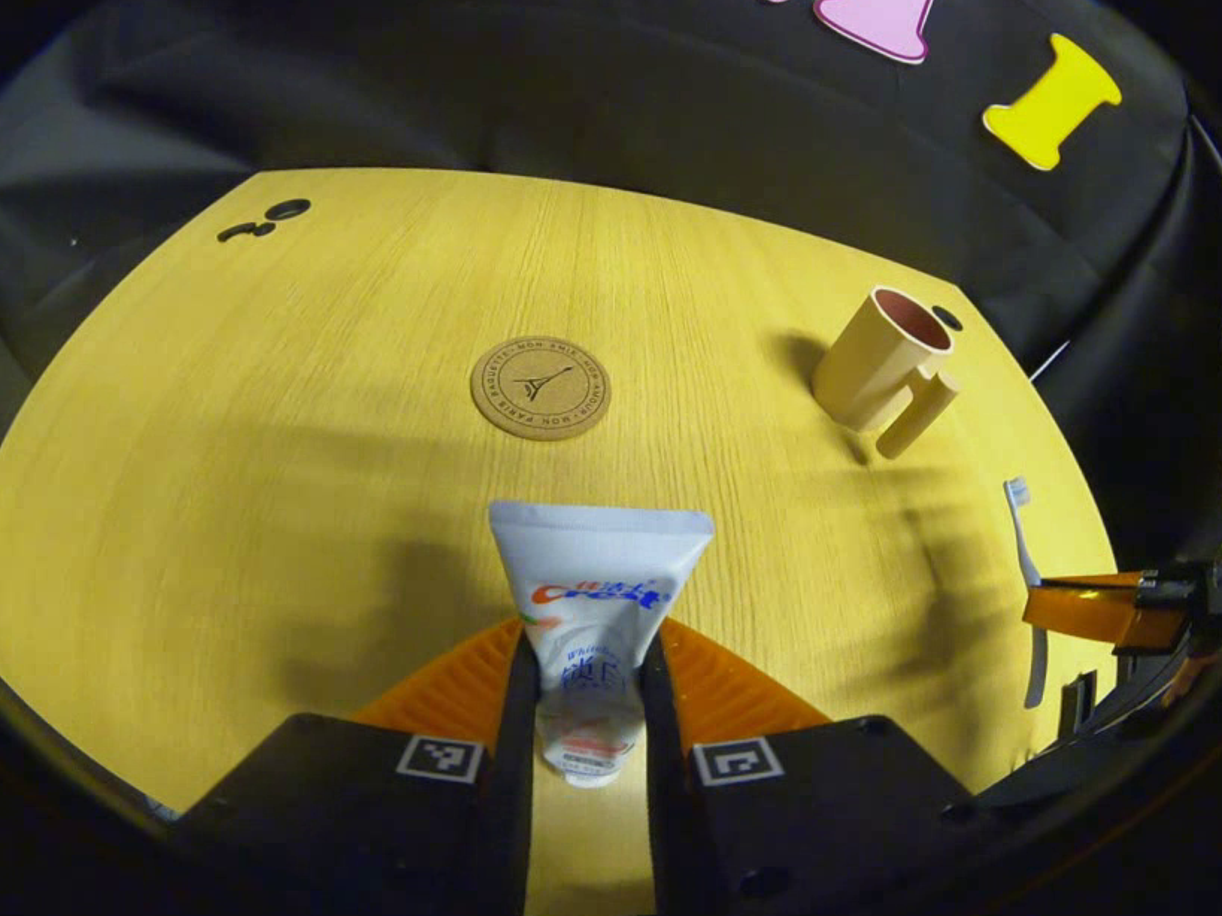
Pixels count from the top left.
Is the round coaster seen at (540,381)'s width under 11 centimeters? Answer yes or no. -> Yes.
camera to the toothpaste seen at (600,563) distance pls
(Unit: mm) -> Approx. 95 millimeters.
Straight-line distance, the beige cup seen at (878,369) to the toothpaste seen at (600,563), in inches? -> Approx. 11.2 inches.
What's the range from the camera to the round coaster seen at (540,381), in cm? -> Approx. 30.8 centimeters.
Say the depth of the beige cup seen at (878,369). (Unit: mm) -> Approx. 289 millimeters.
